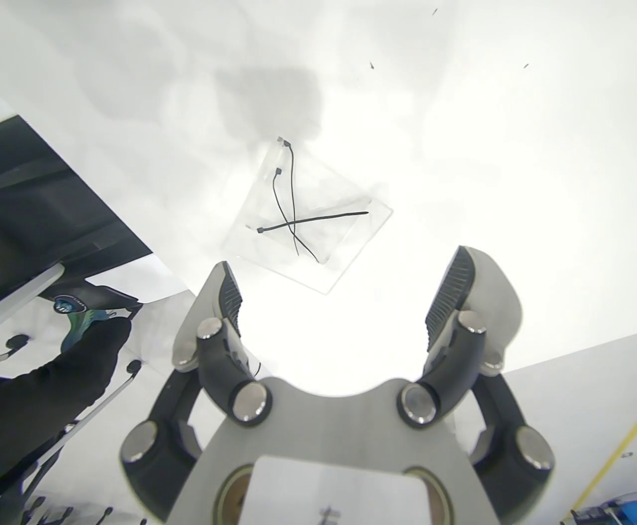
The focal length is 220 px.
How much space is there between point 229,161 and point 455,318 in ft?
0.600

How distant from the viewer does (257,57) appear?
0.145 metres

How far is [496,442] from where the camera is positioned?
0.205ft

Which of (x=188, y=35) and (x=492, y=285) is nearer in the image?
(x=492, y=285)

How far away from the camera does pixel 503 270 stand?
0.249 metres

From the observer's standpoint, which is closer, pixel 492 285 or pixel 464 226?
pixel 492 285

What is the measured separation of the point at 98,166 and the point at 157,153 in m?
0.046

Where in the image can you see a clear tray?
(359,240)

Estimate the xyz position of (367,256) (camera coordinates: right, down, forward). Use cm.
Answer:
(3.0, 1.1, 22.7)

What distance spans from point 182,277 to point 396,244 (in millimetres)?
217

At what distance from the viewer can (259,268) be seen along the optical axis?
224mm

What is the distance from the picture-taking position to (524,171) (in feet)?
0.638

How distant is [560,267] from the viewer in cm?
25.1

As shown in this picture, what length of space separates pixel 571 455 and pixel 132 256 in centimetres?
393.8

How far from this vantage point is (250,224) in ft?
0.658

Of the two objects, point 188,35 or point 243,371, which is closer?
point 243,371

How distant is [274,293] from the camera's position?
241 mm

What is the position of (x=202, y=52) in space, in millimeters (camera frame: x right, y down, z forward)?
(-86, -123, 141)
